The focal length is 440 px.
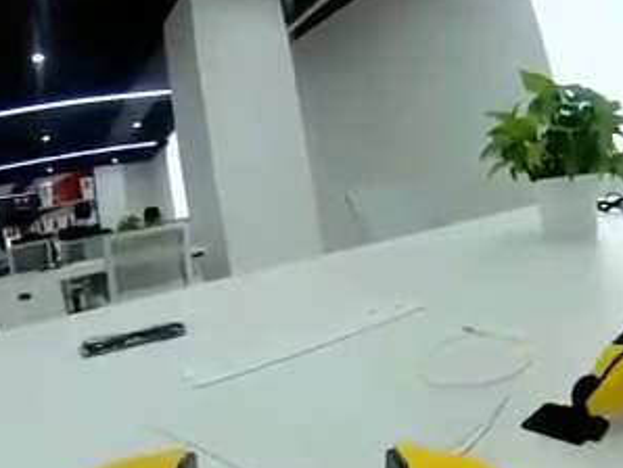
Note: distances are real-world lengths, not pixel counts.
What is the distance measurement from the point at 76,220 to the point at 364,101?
11.278 feet

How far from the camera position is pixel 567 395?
0.256 m

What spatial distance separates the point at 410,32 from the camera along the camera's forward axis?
110.47 inches

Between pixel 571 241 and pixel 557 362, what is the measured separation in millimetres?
600

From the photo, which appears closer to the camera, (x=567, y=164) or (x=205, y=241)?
(x=567, y=164)

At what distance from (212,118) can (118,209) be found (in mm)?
2647

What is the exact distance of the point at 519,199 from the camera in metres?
2.374

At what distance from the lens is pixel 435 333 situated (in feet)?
1.458

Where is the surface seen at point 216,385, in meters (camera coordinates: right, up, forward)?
(-0.089, -0.144, 0.396)

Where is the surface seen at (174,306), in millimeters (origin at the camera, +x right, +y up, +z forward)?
(-258, -136, 802)

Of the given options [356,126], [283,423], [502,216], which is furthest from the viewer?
[356,126]

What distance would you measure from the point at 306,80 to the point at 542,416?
13.196ft

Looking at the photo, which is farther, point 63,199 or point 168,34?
point 63,199

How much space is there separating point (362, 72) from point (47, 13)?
2.594 meters

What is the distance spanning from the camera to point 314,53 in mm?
3772

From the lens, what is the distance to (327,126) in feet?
12.484

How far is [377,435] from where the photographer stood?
26.7 centimetres

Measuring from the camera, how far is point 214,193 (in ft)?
8.816

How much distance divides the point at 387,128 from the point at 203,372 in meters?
2.998

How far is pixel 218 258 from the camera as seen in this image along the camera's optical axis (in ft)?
9.088

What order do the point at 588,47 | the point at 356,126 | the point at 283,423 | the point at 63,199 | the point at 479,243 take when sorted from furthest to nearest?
the point at 63,199, the point at 356,126, the point at 588,47, the point at 479,243, the point at 283,423

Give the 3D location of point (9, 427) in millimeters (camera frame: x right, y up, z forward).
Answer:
(-284, -182, 318)

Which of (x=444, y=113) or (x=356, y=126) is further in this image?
(x=356, y=126)
